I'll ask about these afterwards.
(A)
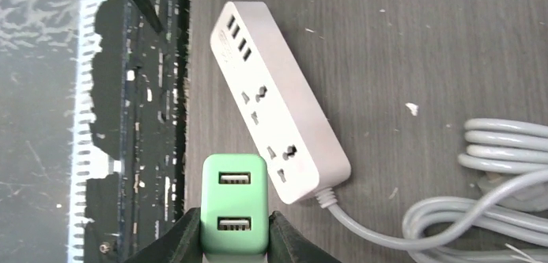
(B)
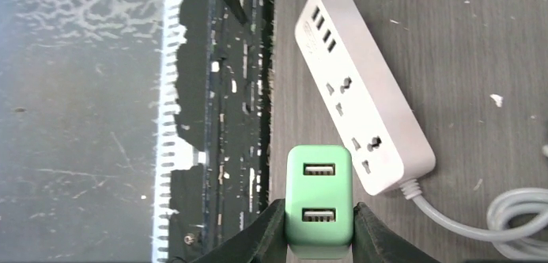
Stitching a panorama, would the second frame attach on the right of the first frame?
No.

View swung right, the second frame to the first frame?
Yes.

